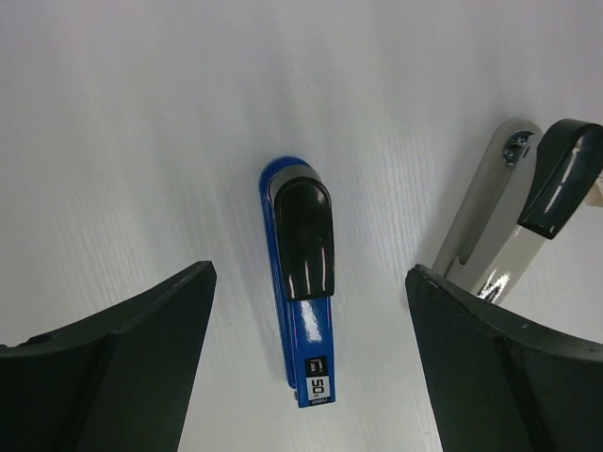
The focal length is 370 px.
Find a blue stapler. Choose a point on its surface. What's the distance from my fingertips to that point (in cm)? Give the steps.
Where the fingertips would meet: at (308, 274), depth ≈ 14.9 cm
Blue stapler: at (296, 200), depth ≈ 16.9 cm
Ahead = object depth - fingertip depth = 16.9 - 14.9 = 2.0 cm
Right of the fingertips ≈ -0.6 cm
Down from the fingertips ≈ -3.1 cm
Total distance = sqrt(ahead^2 + right^2 + down^2) = sqrt(2.0^2 + (-0.6)^2 + (-3.1)^2) = 3.7 cm
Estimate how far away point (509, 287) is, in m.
0.216
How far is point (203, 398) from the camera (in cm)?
24.5
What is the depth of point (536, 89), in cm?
24.7
